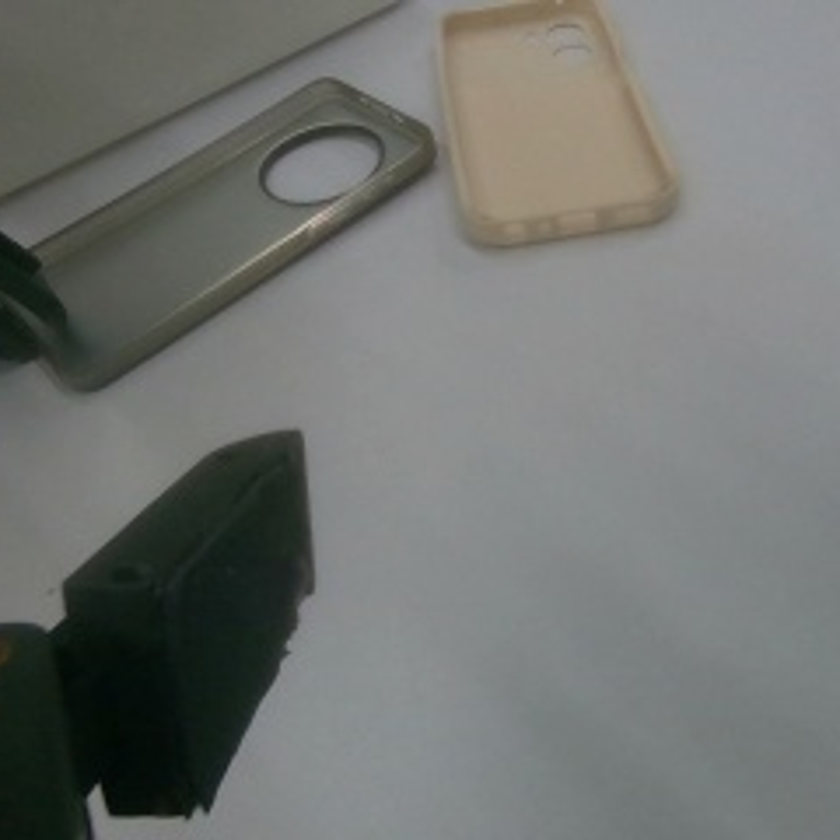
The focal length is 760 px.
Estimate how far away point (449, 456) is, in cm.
22.6
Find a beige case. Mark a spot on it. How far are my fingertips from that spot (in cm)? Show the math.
Where the fingertips would meet: pixel (584, 464), depth ≈ 11.2 cm
Beige case: pixel (565, 169), depth ≈ 30.2 cm
Forward = object depth - fingertip depth = 30.2 - 11.2 = 19.0 cm
Right of the fingertips ≈ 0.7 cm
Down from the fingertips ≈ -10.6 cm
Distance = √(forward² + right² + down²) = √(19.0² + 0.7² + (-10.6)²) = 21.8 cm
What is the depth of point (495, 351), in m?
0.249
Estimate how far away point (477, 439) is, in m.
0.228
